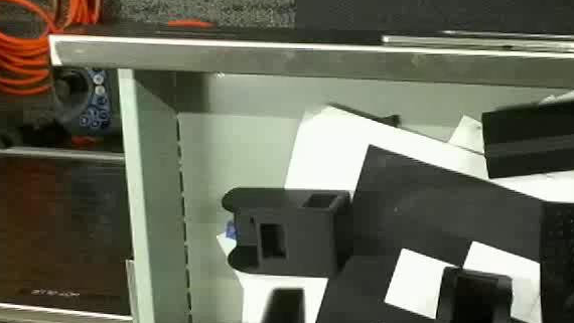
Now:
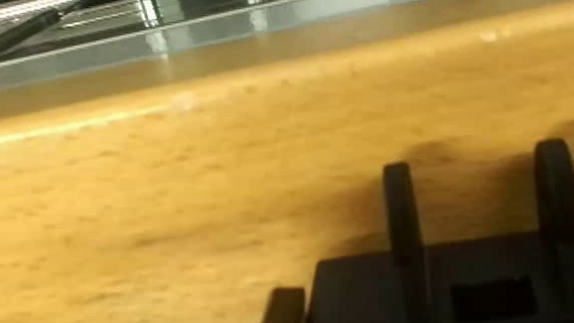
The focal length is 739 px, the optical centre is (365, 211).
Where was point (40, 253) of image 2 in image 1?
out of view
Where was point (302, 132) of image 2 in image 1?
out of view
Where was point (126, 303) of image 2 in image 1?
out of view
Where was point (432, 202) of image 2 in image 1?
out of view
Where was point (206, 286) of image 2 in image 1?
out of view
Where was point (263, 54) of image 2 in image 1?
out of view
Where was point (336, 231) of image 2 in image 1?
out of view
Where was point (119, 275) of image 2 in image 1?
out of view
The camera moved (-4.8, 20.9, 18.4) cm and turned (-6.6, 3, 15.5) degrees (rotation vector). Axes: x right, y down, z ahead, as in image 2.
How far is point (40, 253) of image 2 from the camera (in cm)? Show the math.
Same point in image 1: out of view, so can't triangulate
Estimated depth ≈ 17.2 cm
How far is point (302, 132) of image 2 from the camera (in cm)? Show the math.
Same point in image 1: out of view, so can't triangulate
Estimated depth ≈ 15.6 cm
